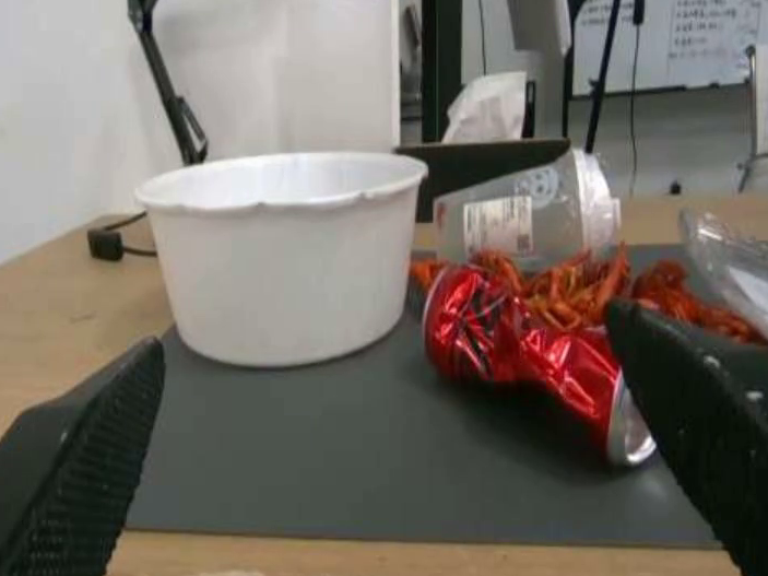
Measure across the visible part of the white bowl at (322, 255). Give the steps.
Actual size ≈ 17.7 cm
Edges: (162, 271), (410, 247)
Size in the image = √((410 - 162)² + (271 - 247)²) = 249 px
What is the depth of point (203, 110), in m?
0.825
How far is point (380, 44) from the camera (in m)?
0.741
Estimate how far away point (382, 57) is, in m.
0.746
